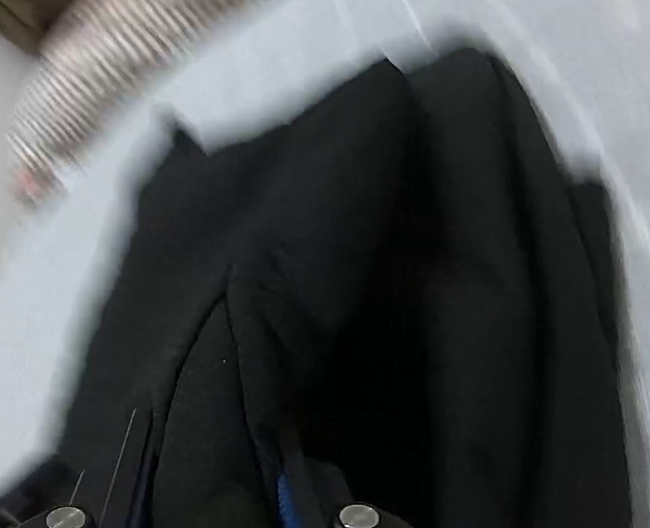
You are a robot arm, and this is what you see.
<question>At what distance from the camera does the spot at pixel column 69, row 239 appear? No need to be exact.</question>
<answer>That's 793 mm.</answer>
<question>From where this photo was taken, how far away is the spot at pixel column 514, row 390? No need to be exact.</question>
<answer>154 mm from the camera.</answer>
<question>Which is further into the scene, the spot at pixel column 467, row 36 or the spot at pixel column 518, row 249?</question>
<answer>My answer is the spot at pixel column 467, row 36.</answer>
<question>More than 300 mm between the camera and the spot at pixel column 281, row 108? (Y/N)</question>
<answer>Y</answer>
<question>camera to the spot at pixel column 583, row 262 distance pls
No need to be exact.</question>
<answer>Estimated at 183 mm.</answer>
